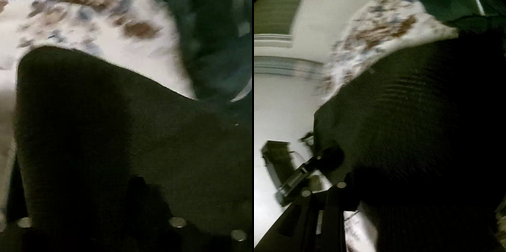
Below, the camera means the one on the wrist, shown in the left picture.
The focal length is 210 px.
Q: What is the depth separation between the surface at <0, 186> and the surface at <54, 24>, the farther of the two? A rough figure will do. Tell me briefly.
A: The surface at <54, 24> is farther by 112 millimetres.
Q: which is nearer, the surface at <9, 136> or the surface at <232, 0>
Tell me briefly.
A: The closer one is the surface at <9, 136>.
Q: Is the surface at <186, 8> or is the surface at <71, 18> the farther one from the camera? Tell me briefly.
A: The surface at <186, 8>, it's more distant.
